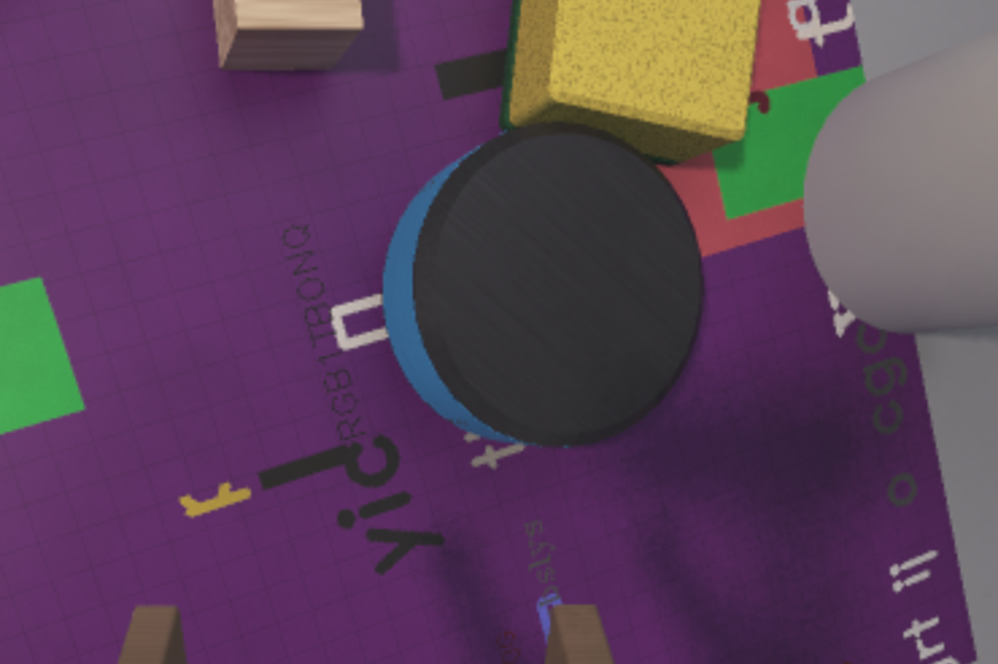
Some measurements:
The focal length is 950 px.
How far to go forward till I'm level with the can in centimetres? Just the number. 14.0
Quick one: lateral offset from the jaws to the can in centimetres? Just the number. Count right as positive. +4.7
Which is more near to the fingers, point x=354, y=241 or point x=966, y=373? point x=354, y=241
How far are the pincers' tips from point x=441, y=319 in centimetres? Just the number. 13.0
